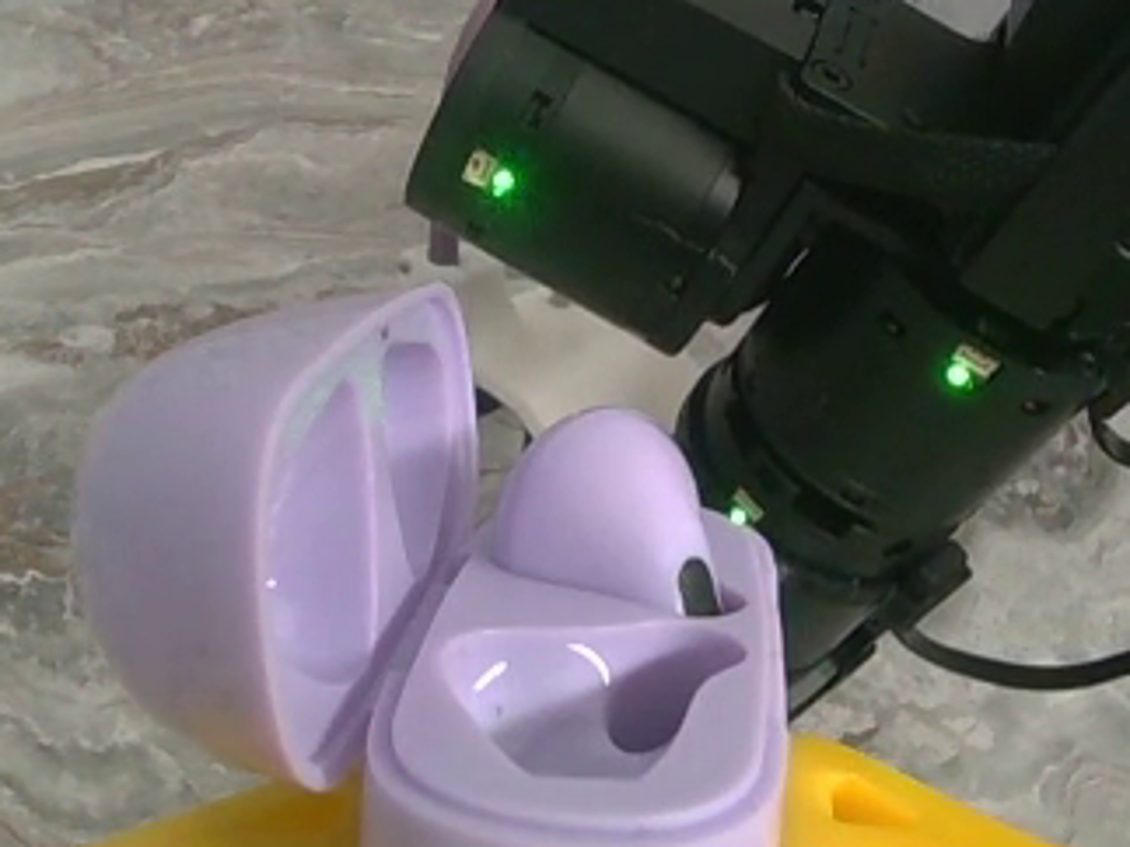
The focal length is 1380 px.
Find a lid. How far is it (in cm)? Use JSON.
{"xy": [274, 488], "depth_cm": 6.1}
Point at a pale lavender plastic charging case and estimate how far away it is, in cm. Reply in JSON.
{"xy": [571, 740], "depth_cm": 7.2}
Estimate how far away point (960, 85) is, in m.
0.234
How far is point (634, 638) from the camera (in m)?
0.075
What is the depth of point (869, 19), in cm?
23.8
